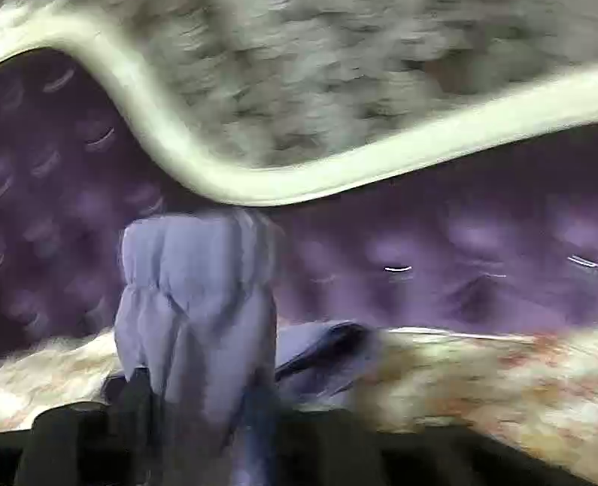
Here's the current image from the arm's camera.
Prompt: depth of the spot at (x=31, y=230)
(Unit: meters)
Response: About 0.789 meters

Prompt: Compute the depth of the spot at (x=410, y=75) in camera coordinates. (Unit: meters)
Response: About 0.509 meters

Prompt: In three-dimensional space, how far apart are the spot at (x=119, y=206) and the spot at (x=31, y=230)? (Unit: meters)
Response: About 0.164 meters

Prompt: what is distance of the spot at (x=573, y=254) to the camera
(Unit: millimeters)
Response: About 419 millimeters

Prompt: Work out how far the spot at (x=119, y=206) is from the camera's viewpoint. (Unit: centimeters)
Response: About 75.4 centimeters

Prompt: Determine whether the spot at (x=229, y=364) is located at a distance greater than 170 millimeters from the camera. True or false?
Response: False

